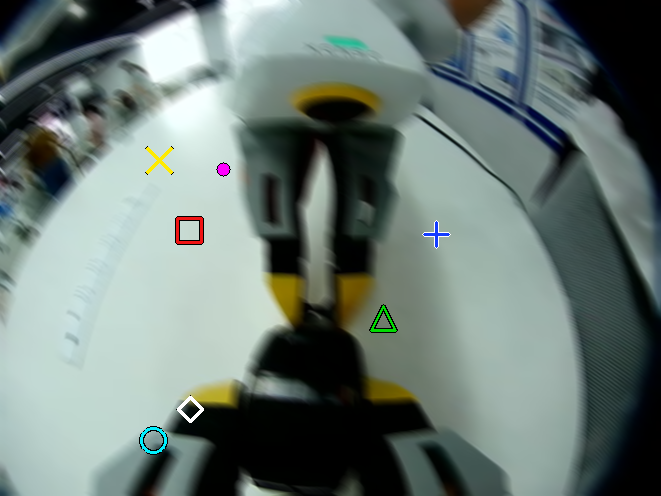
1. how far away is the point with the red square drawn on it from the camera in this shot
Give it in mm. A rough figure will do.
226 millimetres
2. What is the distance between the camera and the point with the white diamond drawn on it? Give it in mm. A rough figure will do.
61 millimetres
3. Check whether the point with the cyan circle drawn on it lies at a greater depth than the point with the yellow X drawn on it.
no
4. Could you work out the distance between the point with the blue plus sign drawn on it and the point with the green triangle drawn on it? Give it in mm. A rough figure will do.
111 millimetres
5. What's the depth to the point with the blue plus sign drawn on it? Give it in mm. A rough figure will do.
224 millimetres
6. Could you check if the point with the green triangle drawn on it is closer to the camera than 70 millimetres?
no
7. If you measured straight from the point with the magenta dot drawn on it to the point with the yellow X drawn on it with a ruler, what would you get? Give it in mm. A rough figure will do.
204 millimetres
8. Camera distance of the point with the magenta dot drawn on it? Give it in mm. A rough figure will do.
303 millimetres
